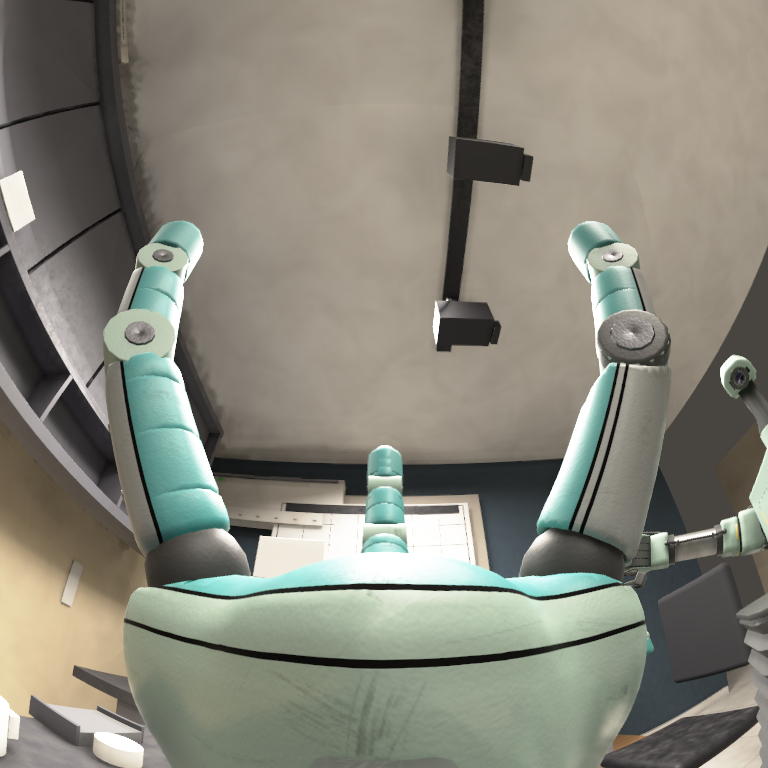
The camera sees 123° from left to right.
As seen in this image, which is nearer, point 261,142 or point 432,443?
point 261,142

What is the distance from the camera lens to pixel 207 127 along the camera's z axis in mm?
1387

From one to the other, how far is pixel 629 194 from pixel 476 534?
108.90 inches

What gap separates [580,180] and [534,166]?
30.1 centimetres

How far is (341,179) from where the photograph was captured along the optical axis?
1.654m

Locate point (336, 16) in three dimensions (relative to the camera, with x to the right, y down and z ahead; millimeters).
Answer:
(-224, -1735, 1032)

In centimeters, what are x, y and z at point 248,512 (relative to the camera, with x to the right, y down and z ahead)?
(-115.5, 109.5, 276.1)

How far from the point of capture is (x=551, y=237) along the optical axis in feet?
6.034

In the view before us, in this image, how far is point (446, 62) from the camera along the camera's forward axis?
1.207m

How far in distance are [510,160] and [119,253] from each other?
2.068m

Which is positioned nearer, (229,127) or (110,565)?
(229,127)

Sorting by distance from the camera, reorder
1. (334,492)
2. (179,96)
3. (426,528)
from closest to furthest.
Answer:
(179,96) → (426,528) → (334,492)

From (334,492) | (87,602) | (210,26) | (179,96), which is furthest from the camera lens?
(334,492)

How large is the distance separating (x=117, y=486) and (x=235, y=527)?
4.958ft

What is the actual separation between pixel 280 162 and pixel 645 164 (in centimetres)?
210.5

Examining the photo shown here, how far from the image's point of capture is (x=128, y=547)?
196.4cm

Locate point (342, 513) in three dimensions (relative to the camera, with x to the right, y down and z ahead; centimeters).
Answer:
(-34.6, 107.9, 283.0)

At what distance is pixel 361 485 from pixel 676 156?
11.802 ft

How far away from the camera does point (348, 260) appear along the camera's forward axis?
198.6 cm

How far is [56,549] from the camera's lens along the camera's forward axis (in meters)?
1.270

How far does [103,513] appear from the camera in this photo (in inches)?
54.49

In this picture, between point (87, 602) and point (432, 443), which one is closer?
point (87, 602)

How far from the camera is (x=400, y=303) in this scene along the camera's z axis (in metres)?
2.188
